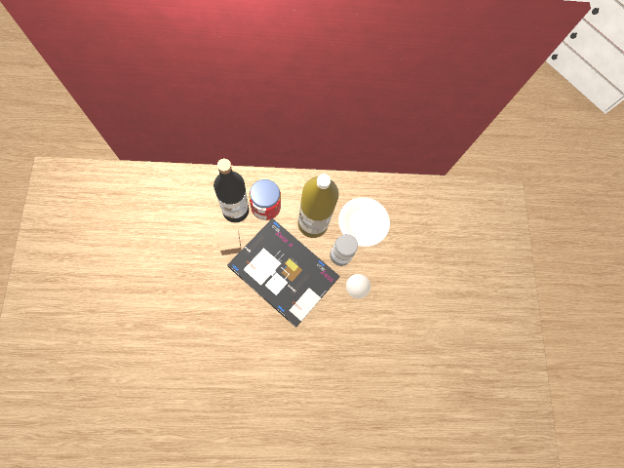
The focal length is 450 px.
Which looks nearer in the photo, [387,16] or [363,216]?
[387,16]

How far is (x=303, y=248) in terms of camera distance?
4.057 feet

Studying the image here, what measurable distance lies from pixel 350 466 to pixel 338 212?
0.67 metres

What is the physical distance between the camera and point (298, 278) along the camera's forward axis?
121.1 centimetres

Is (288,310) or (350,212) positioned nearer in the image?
(288,310)

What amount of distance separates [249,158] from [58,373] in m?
1.13

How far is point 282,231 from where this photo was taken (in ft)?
4.09

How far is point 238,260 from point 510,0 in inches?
37.48

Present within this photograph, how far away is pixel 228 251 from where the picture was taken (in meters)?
1.21

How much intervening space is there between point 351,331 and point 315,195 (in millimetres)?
408

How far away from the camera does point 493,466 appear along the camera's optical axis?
3.746ft

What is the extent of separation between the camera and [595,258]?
2037 mm

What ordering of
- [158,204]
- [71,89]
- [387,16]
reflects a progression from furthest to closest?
[71,89]
[158,204]
[387,16]

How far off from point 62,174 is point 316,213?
75.8 cm

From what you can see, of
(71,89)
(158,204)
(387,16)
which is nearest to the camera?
(387,16)

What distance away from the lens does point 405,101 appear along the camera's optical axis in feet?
4.98

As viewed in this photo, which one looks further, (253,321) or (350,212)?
(350,212)

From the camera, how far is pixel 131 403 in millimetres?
1120

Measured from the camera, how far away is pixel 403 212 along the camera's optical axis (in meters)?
1.32

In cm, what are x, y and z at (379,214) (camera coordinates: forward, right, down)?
(130.4, 19.7, -5.8)

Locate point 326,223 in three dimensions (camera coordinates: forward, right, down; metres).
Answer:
(1.180, 0.037, -0.027)

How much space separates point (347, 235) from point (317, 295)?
185 mm

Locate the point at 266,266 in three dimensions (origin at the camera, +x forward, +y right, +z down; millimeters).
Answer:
(1214, -123, 89)
